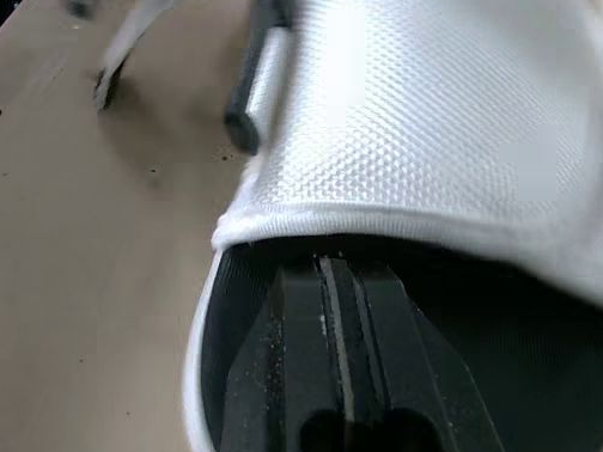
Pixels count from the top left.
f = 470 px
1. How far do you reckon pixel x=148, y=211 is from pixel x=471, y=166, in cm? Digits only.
8.7
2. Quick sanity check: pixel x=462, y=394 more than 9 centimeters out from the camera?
no
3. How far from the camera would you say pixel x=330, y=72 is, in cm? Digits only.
9.3
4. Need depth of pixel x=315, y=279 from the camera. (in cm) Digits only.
7.5
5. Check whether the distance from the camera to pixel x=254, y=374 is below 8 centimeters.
yes
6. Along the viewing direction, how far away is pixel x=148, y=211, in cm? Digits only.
13.2
